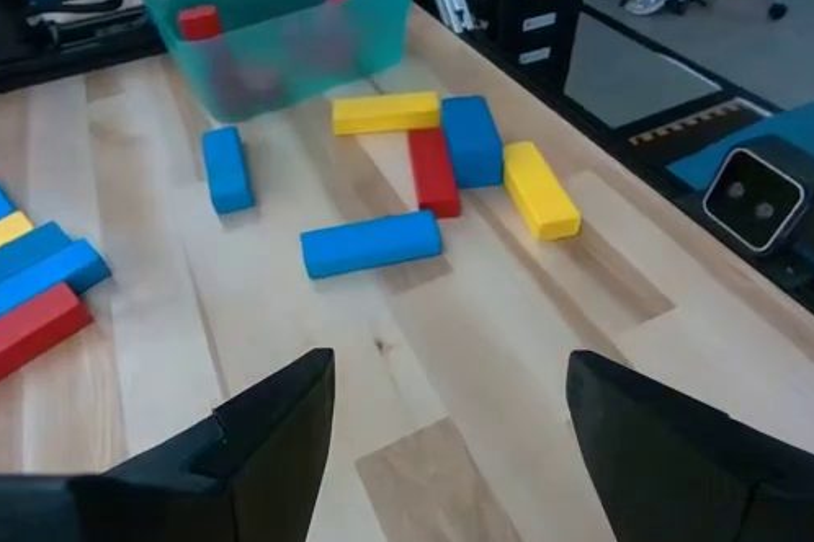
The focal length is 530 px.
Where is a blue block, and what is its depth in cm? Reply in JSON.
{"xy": [398, 239], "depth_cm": 28.8}
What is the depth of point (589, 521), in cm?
20.2
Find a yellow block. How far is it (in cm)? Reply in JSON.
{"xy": [543, 203], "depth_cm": 30.0}
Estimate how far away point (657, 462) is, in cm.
7.5
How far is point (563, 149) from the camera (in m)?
0.355
